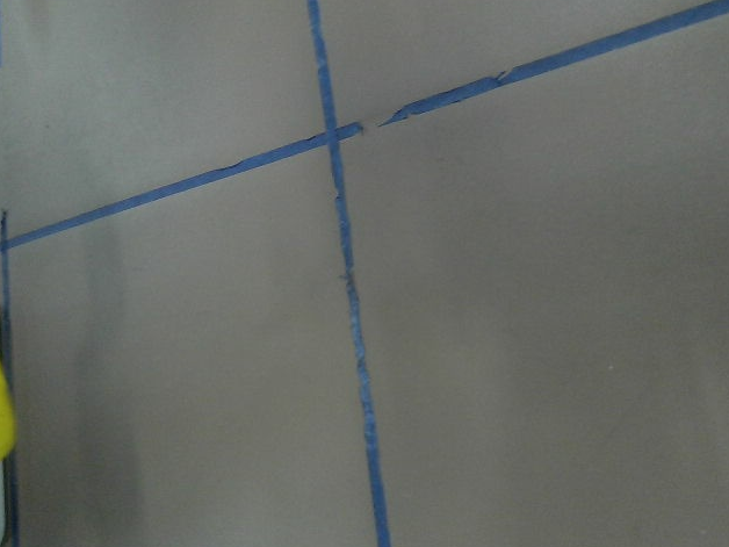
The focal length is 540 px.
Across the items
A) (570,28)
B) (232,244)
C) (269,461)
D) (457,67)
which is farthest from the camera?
(232,244)

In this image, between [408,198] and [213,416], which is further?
[213,416]

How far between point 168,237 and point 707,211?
0.405m

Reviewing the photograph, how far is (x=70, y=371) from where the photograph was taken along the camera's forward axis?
0.514 meters

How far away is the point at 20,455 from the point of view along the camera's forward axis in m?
0.535

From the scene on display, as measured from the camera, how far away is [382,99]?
396 mm

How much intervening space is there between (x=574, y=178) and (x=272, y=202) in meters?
0.226

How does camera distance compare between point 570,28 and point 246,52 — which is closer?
point 570,28

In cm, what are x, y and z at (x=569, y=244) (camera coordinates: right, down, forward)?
(12.8, -1.8, 33.5)

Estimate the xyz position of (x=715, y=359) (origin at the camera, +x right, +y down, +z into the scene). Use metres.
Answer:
(0.197, 0.048, 0.299)

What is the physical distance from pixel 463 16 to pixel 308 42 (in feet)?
0.413

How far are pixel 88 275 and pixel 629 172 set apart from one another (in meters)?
0.467

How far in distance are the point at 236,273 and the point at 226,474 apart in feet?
0.529

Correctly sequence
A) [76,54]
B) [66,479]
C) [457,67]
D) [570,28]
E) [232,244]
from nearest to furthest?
[570,28] → [457,67] → [232,244] → [66,479] → [76,54]

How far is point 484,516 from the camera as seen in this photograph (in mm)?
345

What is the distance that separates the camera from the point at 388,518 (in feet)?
1.219

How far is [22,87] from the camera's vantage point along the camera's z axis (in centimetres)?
57.7

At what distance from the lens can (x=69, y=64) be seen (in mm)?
548

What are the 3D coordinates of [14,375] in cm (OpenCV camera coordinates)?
(-35.8, 10.4, 54.8)

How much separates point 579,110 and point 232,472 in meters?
0.366

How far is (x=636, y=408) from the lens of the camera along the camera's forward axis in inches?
12.35

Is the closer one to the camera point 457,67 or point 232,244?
point 457,67

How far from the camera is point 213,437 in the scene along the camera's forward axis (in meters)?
0.438
